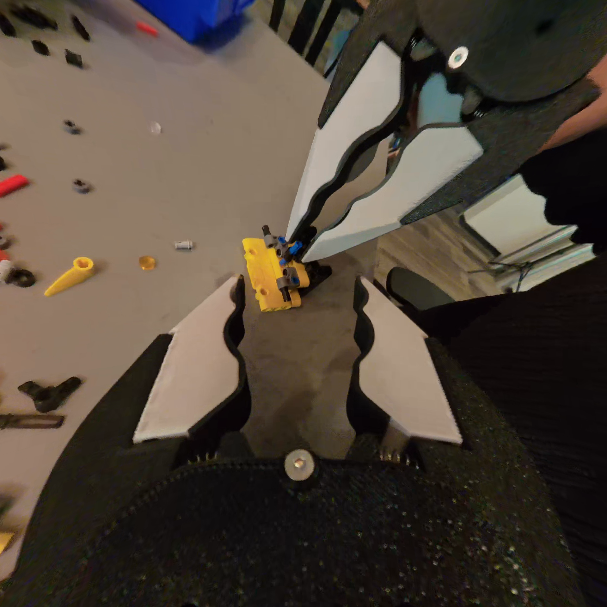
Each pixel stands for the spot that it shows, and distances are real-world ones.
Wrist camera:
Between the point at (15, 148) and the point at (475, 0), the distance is 0.222 m.
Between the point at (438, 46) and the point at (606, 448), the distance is 0.178 m.
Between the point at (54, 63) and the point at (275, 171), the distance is 0.162 m.
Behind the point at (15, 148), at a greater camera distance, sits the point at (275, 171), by 0.110 m.
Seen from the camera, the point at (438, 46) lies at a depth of 0.098 m.
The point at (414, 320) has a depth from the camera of 0.271 m.
